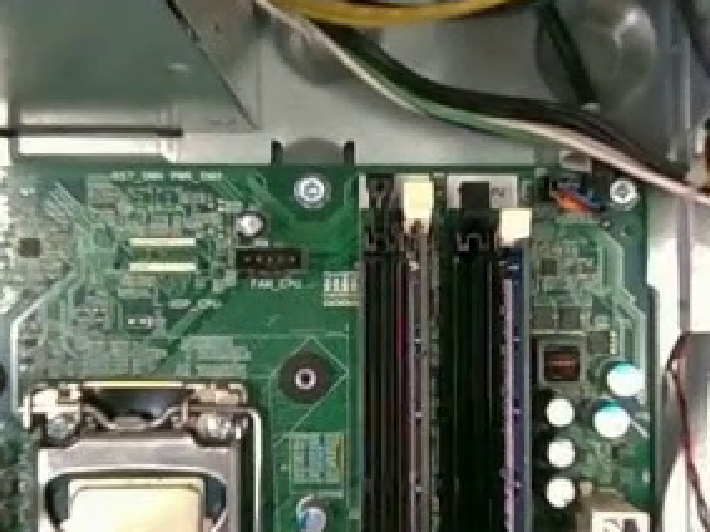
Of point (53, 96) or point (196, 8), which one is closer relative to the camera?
point (196, 8)

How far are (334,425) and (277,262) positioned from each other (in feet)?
0.131

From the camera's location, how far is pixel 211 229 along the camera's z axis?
23.2 cm

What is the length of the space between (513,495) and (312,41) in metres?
0.117

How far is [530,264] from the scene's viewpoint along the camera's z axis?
0.210 metres

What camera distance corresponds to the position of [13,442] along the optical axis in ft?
0.753

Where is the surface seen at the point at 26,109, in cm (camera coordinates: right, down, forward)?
(-6.8, -3.3, 20.8)

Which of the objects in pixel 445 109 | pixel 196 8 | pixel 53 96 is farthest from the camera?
pixel 445 109

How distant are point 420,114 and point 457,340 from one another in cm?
5.6

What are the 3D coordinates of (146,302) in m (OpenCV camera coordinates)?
(-0.048, 0.008, 0.232)

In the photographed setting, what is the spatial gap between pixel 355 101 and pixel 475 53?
3.2 cm

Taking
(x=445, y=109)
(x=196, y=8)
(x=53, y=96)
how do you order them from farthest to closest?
1. (x=445, y=109)
2. (x=53, y=96)
3. (x=196, y=8)

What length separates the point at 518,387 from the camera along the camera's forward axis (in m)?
0.217

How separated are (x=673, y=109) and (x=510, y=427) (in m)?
0.089

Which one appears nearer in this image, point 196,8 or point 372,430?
point 196,8

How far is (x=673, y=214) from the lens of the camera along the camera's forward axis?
0.241 m

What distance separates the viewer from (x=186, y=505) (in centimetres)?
22.5

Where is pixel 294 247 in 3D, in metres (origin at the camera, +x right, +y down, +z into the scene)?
(-0.014, -0.004, 0.231)

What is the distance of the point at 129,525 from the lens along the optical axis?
0.225m

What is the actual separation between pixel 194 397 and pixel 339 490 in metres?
0.040

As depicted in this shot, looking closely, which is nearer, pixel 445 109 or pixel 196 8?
pixel 196 8

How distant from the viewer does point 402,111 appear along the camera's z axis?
0.791ft

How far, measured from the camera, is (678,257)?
9.48 inches
